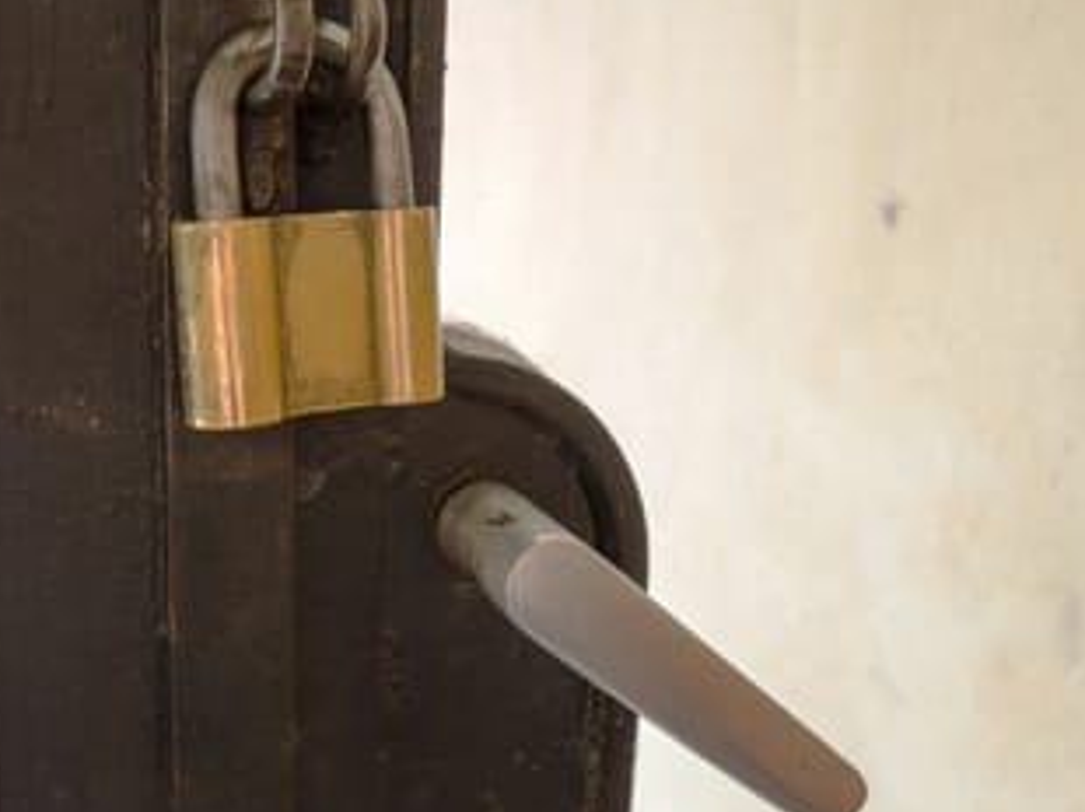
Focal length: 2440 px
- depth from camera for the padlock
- The camera is 50.3cm from the padlock.
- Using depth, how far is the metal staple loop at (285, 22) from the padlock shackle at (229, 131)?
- Close to 2.6cm.
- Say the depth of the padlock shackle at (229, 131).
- Depth: 49.8cm.
